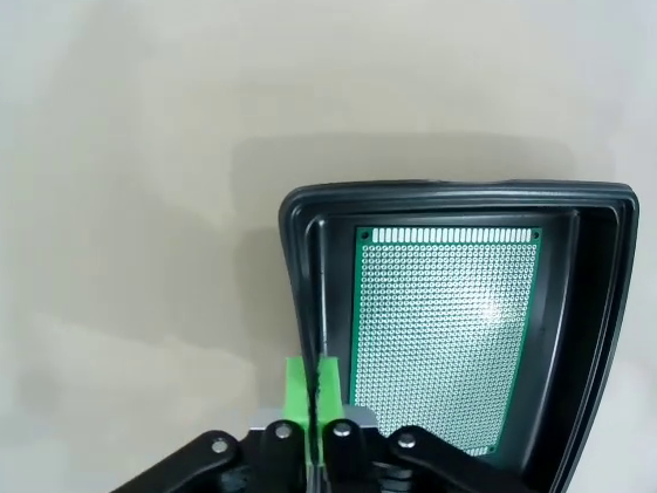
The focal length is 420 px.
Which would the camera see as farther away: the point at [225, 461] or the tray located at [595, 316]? The tray located at [595, 316].
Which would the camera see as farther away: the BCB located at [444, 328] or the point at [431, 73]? The BCB located at [444, 328].
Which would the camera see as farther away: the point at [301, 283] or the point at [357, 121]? The point at [357, 121].
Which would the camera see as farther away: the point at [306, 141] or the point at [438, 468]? The point at [306, 141].
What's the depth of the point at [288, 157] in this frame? 14.8 cm.
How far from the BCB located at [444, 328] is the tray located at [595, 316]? 7.0 cm.
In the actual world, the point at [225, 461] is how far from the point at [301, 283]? 5.6 cm.
